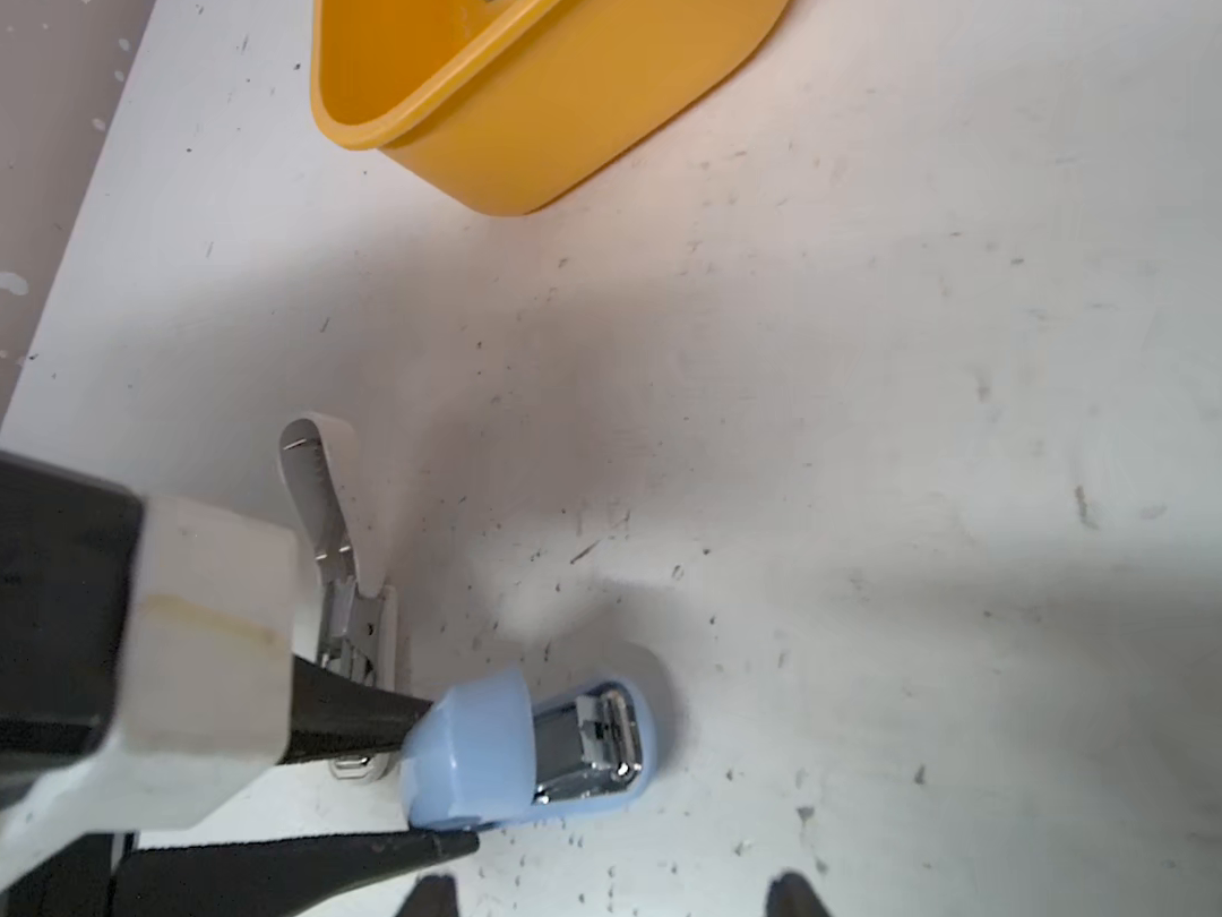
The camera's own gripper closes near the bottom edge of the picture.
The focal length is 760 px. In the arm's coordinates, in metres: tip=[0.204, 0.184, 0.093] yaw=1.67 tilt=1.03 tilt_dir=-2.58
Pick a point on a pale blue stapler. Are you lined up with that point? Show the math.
Pale blue stapler: pixel (472, 762)
Going straight down, the gripper lands at: (842, 875)
Gap right in the image ≈ -0.052 m
Gap up in the image ≈ 0.020 m
Image right, in the arm's axes = (cos(yaw), sin(yaw)) = (cos(1.67), sin(1.67)) = (-0.099, 0.995)
Image up, in the arm's axes = (-sin(yaw), cos(yaw)) = (-0.995, -0.099)
Move = gap right · image right + gap up · image up = -0.052 · (-0.099, 0.995) + 0.020 · (-0.995, -0.099) = (-0.015, -0.054) m
Target = tip + move = (0.204, 0.184) + (-0.015, -0.054) = (0.189, 0.130) m
Length of the move = √((-0.015)² + (-0.054)²) = 0.056 m
Lined up (within 0.02 m)? 0.056 ≥ 0.02, so no
